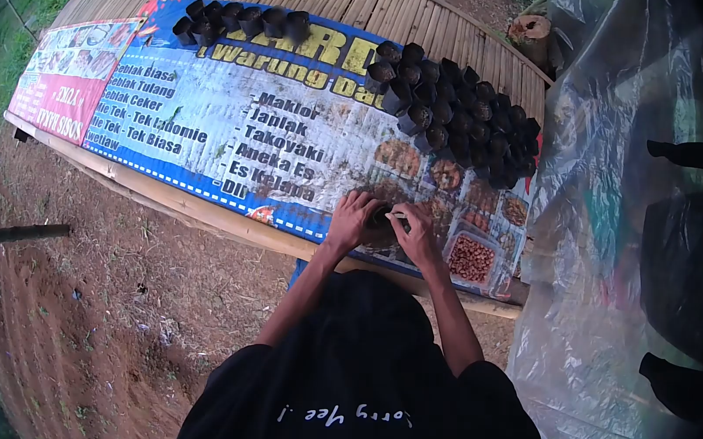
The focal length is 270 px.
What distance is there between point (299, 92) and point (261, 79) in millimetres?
104

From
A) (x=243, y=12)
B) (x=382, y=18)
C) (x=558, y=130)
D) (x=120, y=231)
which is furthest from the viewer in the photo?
(x=120, y=231)

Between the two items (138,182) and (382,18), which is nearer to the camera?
(138,182)

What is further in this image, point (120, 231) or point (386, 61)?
point (120, 231)

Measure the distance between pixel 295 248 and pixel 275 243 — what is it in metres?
0.046

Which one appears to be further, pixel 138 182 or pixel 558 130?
pixel 558 130

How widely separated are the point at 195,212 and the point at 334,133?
14.74 inches

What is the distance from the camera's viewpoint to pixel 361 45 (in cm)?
59.8

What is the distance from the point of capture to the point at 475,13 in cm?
173.8

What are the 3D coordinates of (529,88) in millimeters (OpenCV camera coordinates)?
(624, -453, 700)

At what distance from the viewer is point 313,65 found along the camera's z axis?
0.584 m

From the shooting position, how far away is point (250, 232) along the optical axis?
57.1cm

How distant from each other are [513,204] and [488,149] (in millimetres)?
211

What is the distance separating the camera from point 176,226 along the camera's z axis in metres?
1.264

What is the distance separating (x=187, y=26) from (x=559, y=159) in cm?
128.9

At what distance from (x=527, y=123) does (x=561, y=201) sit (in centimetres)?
45.2

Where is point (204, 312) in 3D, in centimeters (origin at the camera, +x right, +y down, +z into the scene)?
(-83.3, 53.6, 129.7)

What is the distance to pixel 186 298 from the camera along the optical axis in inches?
50.04

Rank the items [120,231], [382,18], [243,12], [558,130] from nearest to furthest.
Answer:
[243,12] → [382,18] → [558,130] → [120,231]

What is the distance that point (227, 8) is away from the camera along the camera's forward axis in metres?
0.474

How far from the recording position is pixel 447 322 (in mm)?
440

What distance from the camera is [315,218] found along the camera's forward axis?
1.938 feet

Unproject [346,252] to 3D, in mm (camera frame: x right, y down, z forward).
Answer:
(-10, 64, 521)
